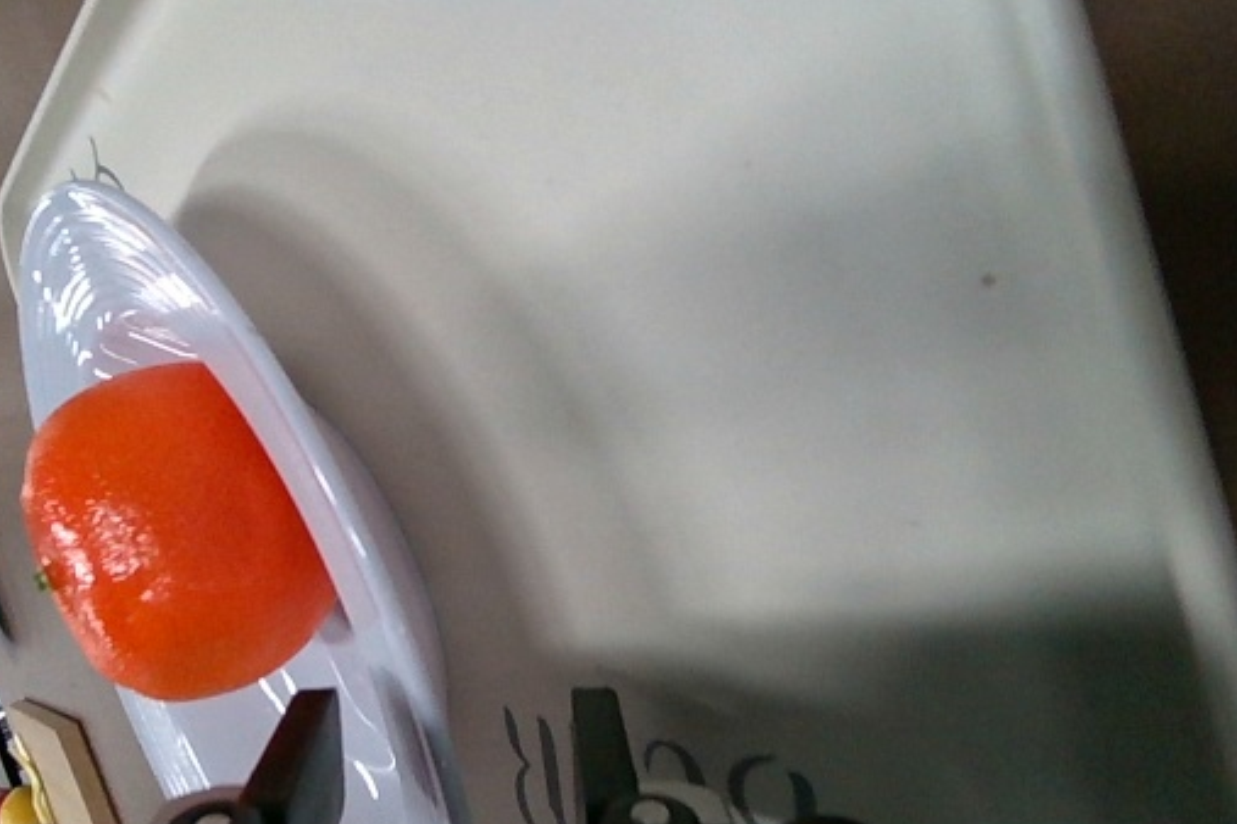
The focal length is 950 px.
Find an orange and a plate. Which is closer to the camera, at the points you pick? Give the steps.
Orange: at (176, 557), depth ≈ 18.1 cm
Plate: at (115, 301), depth ≈ 21.5 cm
Depths: 18.1 < 21.5
Answer: orange
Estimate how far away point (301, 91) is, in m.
0.185
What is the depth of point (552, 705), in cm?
18.0
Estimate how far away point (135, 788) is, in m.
0.595
